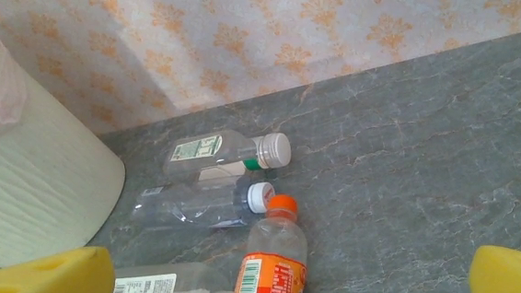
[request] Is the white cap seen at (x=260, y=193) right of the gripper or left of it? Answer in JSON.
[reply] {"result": "left"}
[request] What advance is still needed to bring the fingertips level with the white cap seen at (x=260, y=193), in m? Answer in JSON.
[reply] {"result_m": 0.242}
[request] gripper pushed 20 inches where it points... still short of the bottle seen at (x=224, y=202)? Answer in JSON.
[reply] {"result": false}
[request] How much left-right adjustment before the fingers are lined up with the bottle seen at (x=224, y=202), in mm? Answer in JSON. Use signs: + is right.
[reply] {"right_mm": -71}
